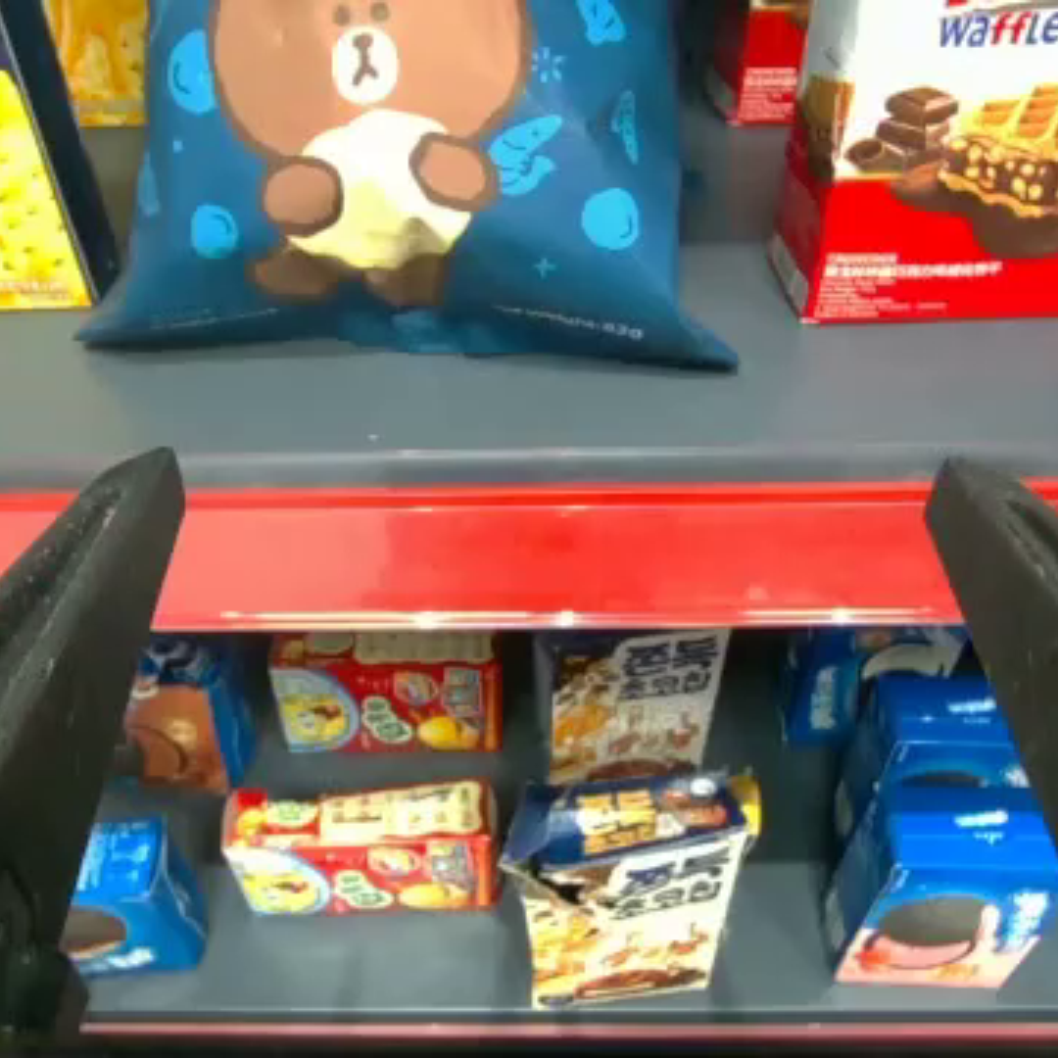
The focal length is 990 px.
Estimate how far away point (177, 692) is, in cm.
55.2
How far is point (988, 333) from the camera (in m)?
0.313
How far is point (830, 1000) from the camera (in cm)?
53.7
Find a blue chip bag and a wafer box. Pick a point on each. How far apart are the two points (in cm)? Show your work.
Blue chip bag: pixel (409, 174), depth ≈ 25.2 cm
Wafer box: pixel (991, 107), depth ≈ 27.3 cm
Offset across the image ≈ 16.2 cm
Depth offset = 27.3 - 25.2 = 2.1 cm
Straight-line distance = √(offset across the image² + depth offset²) = √(16.2² + 2.1²) = 16.3 cm
